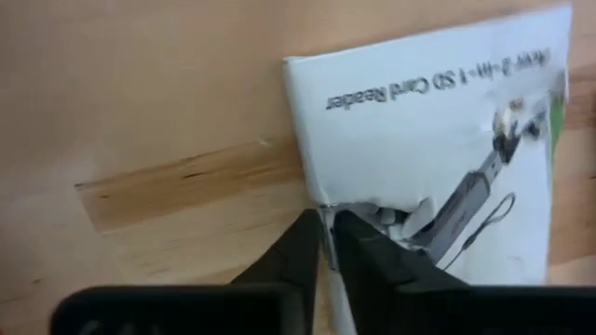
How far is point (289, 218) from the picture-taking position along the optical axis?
0.359 ft

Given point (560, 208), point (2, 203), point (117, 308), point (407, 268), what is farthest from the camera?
point (560, 208)

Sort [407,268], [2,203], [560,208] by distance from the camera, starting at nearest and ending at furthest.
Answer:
[407,268], [2,203], [560,208]

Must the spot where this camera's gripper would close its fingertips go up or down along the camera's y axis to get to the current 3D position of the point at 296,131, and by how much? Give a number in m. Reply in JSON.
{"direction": "up", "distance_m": 0.033}

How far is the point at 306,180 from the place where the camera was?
0.351 feet

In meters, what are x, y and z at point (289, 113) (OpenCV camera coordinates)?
(-0.004, -0.019, 0.101)

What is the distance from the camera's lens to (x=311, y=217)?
0.318 ft

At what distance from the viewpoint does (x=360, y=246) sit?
0.253 ft

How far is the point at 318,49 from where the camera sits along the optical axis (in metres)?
0.097

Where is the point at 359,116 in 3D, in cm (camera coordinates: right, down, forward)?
(2.0, -1.9, 10.3)

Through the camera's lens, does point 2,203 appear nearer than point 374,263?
No

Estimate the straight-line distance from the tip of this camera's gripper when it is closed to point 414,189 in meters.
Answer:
0.035

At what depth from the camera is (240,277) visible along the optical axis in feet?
0.200

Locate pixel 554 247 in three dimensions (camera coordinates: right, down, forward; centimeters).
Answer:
(11.4, 3.4, 13.4)

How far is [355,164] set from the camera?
0.107m

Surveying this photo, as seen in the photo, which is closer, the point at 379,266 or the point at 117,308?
the point at 117,308

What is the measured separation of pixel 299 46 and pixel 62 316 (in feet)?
0.287

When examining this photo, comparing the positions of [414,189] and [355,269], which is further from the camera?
[414,189]

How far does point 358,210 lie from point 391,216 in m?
0.013

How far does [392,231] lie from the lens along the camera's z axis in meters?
0.115

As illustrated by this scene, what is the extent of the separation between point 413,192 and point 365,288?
52mm

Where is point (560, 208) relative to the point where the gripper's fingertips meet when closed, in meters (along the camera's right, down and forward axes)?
(0.101, -0.003, 0.019)

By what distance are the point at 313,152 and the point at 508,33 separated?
0.265 ft

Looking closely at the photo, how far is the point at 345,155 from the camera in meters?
0.105

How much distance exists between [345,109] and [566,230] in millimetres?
117

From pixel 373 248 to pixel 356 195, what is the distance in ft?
0.122

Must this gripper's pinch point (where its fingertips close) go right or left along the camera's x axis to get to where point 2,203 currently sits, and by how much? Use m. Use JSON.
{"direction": "left", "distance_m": 0.103}
